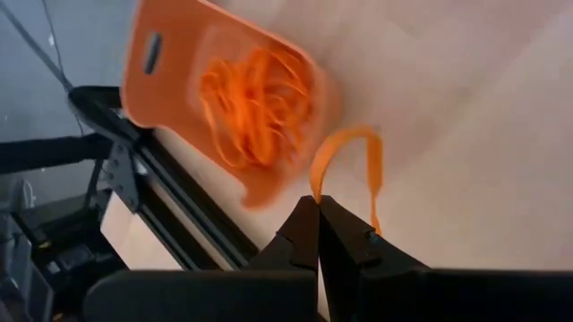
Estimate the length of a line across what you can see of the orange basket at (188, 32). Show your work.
True span ~ 10.3 cm
Edge pixels: (183, 138), (263, 30)
Span in the image = sqrt((263 - 183)**2 + (138 - 30)**2) = 134 px
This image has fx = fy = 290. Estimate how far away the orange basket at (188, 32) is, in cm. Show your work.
Depth = focal length * true span / span in the image = 290 * 10.3 / 134 = 22.3 cm
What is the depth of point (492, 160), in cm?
16.5
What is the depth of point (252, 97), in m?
0.208
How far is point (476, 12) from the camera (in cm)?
15.6
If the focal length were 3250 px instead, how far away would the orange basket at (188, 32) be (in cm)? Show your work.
Depth = focal length * true span / span in the image = 3250 * 10.3 / 134 = 249.8 cm
